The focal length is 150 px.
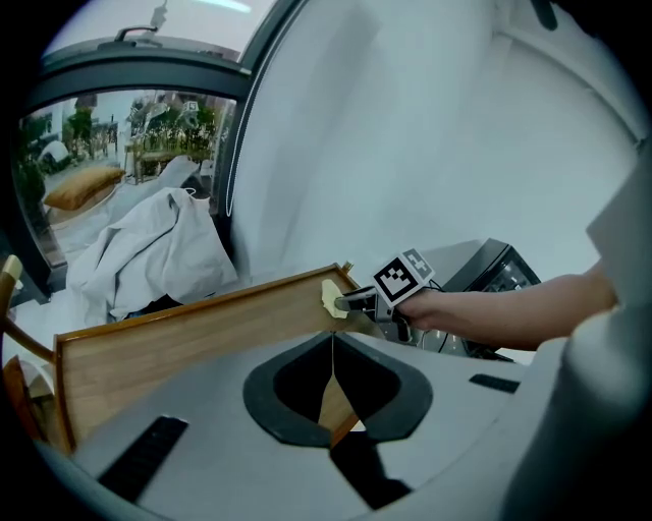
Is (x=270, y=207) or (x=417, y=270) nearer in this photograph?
(x=417, y=270)

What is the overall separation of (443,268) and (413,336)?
0.994 metres

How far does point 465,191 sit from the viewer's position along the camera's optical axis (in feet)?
2.473

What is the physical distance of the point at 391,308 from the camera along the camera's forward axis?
22.8 cm

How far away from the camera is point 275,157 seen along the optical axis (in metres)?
0.292

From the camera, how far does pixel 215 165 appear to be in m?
0.535

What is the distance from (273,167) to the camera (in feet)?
0.998

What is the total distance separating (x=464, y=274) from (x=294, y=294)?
99.6cm

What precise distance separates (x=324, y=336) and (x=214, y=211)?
2.127 feet

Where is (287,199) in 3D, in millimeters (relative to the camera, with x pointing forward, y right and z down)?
(388, -110, -159)

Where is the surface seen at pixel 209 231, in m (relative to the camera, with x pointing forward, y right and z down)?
(0.331, -0.305, -0.071)

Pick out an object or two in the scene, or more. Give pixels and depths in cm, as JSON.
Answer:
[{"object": "cloth", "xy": [332, 298], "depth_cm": 34.5}]

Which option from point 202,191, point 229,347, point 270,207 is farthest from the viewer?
point 202,191

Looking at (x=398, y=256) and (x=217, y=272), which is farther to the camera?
(x=217, y=272)

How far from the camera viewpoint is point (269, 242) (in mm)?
448

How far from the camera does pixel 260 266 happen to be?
49.1cm

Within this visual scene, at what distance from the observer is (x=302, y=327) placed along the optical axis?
0.275m

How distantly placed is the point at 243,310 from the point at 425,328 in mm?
311
